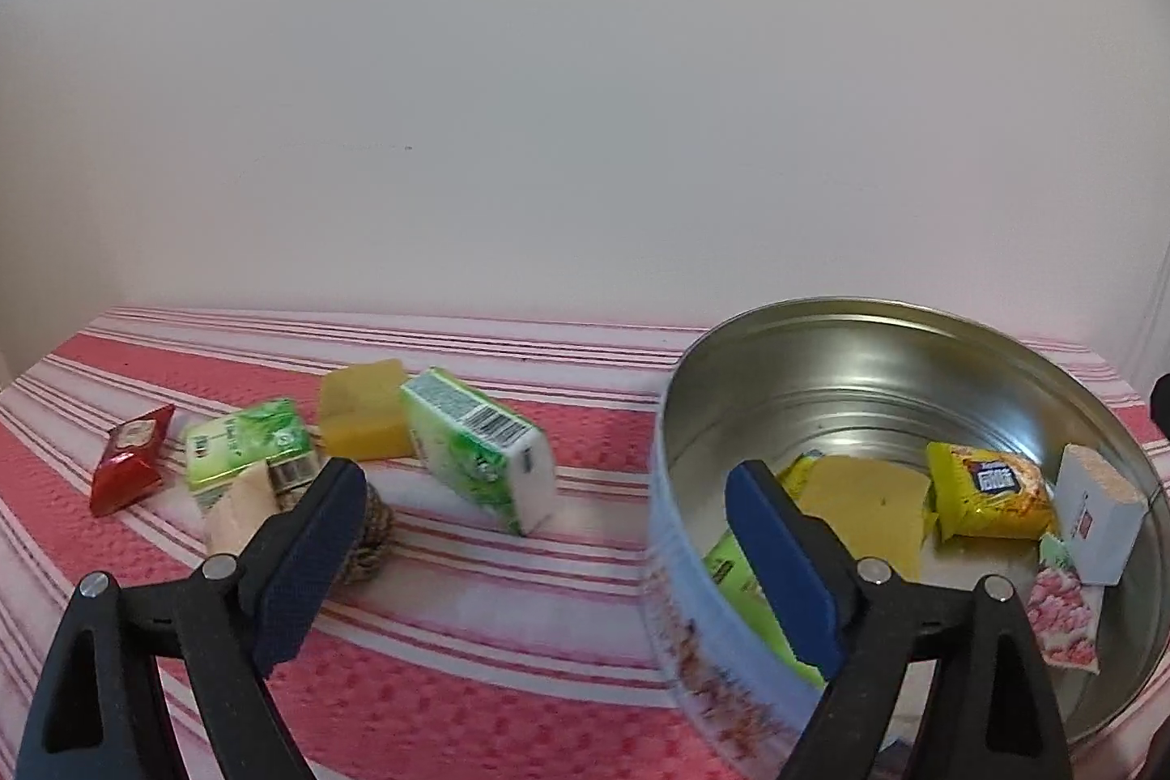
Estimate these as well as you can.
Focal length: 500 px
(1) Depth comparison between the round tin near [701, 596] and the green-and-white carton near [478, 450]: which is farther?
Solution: The green-and-white carton.
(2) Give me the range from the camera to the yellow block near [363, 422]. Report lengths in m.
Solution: 0.228m.
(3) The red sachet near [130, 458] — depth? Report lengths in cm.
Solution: 18.8cm.
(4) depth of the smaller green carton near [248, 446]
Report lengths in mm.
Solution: 201mm.
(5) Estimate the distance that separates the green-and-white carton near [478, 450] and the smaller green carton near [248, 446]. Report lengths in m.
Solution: 0.119m.
